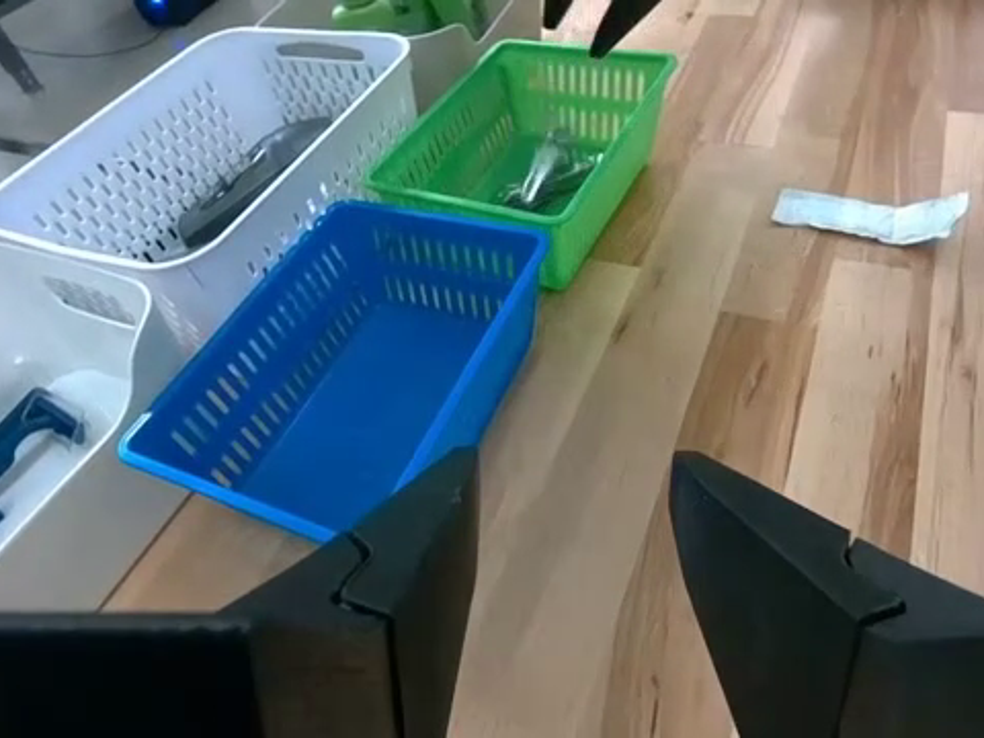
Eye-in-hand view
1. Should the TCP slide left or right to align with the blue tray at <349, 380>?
left
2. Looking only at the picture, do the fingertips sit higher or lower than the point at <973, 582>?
higher
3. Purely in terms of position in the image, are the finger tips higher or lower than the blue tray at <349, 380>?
lower
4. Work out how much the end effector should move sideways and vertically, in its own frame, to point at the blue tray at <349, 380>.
left: 0.090 meters, down: 0.054 meters
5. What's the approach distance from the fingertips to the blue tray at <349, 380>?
0.197 meters
